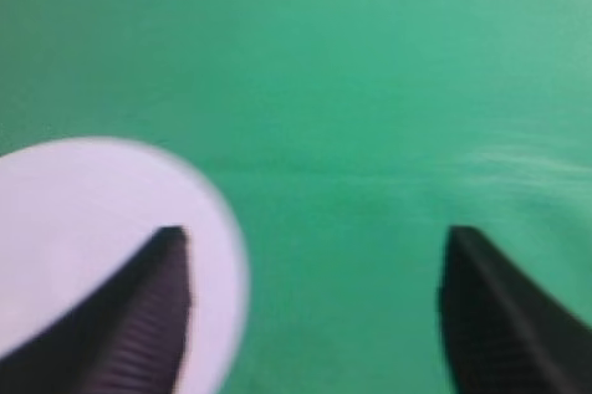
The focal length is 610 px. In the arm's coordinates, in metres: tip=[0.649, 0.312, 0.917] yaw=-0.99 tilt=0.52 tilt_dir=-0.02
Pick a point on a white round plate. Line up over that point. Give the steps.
White round plate: pixel (25, 235)
Spot straight below the gripper: (229, 213)
Offset right in the image ≈ -0.066 m
Offset up in the image ≈ -0.004 m
Image right, in the arm's axes = (cos(yaw), sin(yaw)) = (cos(-0.99), sin(-0.99)) = (0.549, -0.836)
Image up, in the arm's axes = (-sin(yaw), cos(yaw)) = (0.836, 0.549)
Move = offset right · image right + offset up · image up = -0.066 · (0.549, -0.836) + (-0.004) · (0.836, 0.549) = (-0.040, 0.053) m
Target = tip + move = (0.649, 0.312) + (-0.040, 0.053) = (0.609, 0.365) m
Distance to move = √((-0.040)² + 0.053²) = 0.066 m
Lined up already (within 0.02 m)? 0.066 ≥ 0.02, so no
